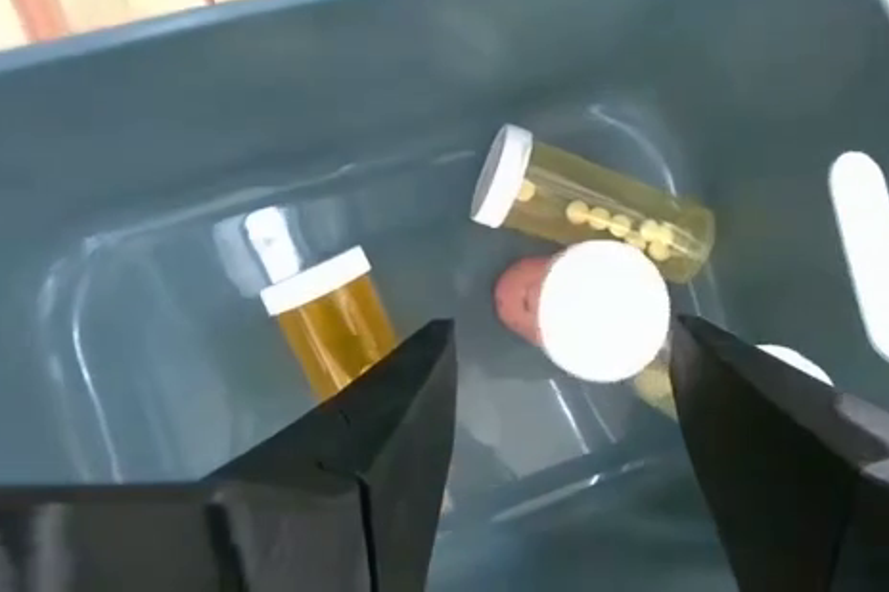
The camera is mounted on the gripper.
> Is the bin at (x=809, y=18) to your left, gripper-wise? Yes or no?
no
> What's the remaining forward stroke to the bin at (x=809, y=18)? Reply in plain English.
Roughly 3.3 centimetres ahead of the tips.
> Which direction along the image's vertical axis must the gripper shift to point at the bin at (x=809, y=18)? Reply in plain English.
Go up to aim at the bin at (x=809, y=18).
